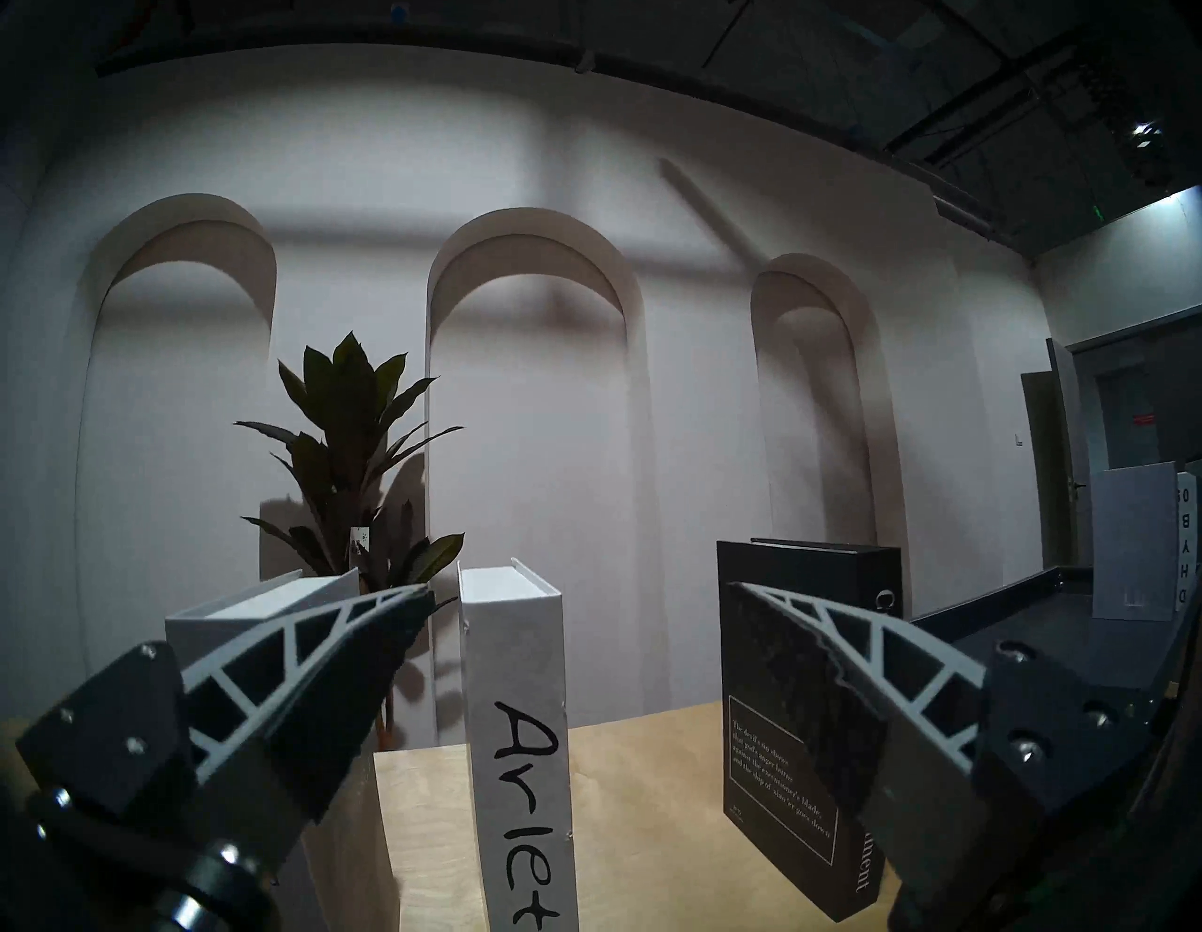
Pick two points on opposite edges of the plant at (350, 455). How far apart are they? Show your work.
True span: about 61.1 cm
Edges: (341, 342), (361, 575)
Span in the image = sqrt((361 - 341)^2 + (575 - 342)^2) = 234 px
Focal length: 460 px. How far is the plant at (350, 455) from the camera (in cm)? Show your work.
Depth = focal length * true span / span in the image = 460 * 61.1 / 234 = 120.1 cm
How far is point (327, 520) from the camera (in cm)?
113.4
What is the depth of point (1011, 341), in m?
2.868
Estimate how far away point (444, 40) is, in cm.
165.6
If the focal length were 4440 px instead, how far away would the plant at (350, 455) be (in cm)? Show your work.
Depth = focal length * true span / span in the image = 4440 * 61.1 / 234 = 1159.3 cm
